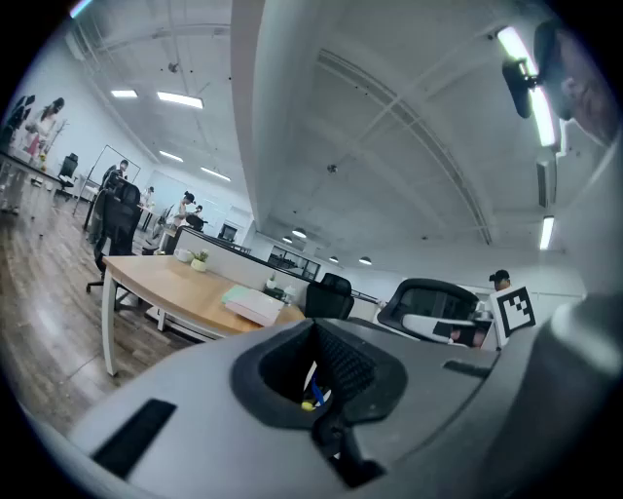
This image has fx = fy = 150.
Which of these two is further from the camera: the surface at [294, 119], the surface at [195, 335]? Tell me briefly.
Probably the surface at [294, 119].
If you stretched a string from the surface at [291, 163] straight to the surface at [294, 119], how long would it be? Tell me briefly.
My estimate is 1.33 meters.
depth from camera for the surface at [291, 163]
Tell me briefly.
Roughly 3.57 meters.
